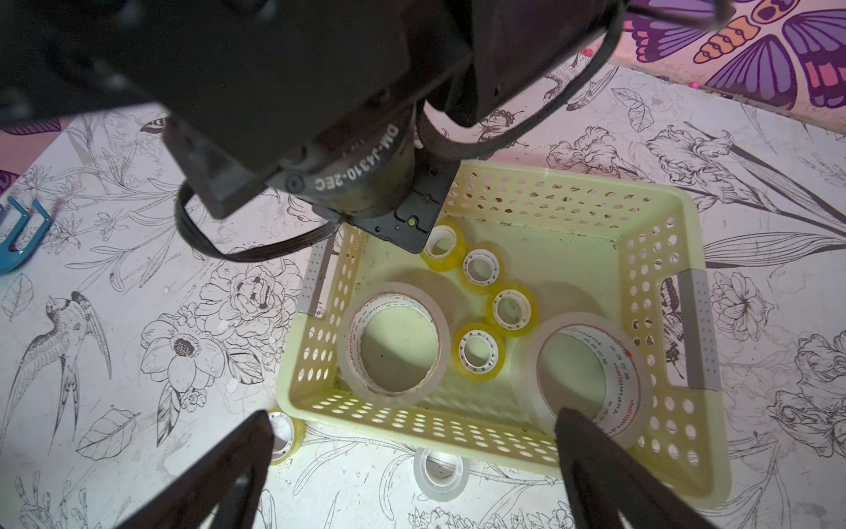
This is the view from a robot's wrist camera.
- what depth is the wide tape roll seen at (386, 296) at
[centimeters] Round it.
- 27cm
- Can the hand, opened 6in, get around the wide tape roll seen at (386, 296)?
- Yes
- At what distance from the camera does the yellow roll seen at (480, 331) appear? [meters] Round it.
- 0.28m
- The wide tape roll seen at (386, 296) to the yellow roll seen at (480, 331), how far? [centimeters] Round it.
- 9cm
